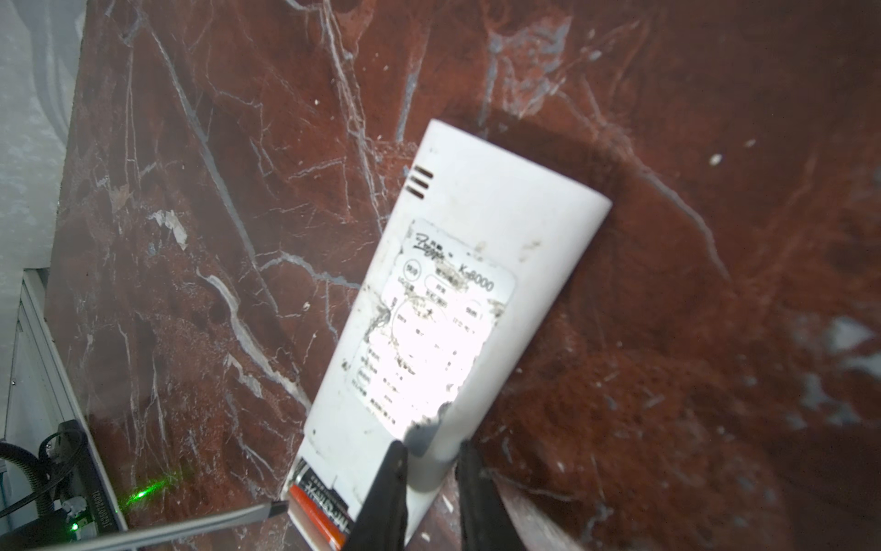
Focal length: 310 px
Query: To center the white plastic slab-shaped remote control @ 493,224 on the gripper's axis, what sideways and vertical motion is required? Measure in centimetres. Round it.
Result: Shift 2 cm to the right and 6 cm up.
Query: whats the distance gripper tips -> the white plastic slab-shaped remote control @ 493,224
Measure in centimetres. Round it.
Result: I'd put it at 7 cm.
